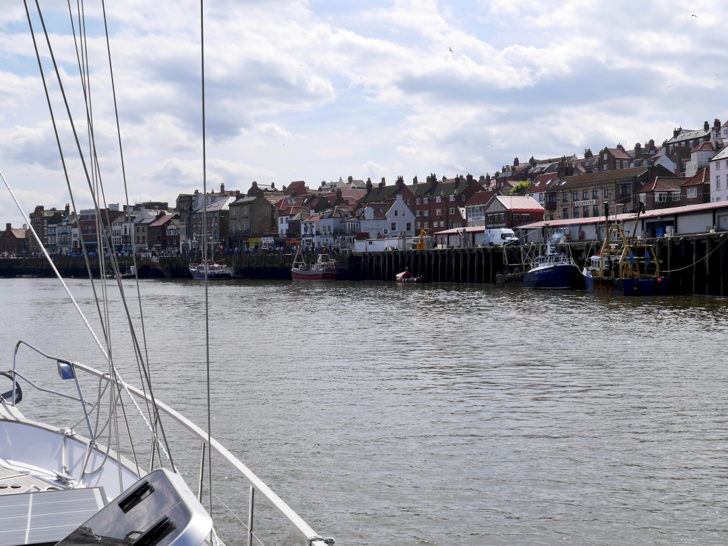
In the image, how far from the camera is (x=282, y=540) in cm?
887

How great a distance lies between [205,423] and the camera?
14491 mm

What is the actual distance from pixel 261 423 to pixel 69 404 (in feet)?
15.8

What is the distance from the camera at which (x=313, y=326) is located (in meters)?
33.7

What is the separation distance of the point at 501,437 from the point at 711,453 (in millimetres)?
3214

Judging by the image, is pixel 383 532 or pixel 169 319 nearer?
pixel 383 532

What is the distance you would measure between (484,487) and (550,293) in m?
45.7

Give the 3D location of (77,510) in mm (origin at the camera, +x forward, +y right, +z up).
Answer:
(4440, -1603, -1332)

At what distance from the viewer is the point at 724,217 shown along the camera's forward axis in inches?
2274

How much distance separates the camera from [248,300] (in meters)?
54.2

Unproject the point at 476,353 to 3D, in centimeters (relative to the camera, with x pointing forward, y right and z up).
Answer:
(2362, 340, -244)

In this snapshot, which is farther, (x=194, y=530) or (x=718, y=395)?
(x=718, y=395)

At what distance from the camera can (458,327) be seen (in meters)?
31.6

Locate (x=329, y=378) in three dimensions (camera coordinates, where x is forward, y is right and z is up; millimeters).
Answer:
(19443, -841, -2617)

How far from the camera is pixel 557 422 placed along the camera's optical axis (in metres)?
13.9

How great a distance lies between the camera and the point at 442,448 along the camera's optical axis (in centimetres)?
1232

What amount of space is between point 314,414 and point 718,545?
27.5ft

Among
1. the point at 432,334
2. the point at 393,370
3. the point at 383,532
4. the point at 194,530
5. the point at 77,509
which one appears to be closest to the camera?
the point at 194,530

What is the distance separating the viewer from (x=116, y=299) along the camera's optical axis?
6544 centimetres

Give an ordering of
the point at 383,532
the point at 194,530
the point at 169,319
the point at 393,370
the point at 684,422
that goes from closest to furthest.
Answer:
the point at 194,530 < the point at 383,532 < the point at 684,422 < the point at 393,370 < the point at 169,319

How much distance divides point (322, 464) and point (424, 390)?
19.8 feet

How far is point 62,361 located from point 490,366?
1400 centimetres

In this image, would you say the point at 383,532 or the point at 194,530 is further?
the point at 383,532
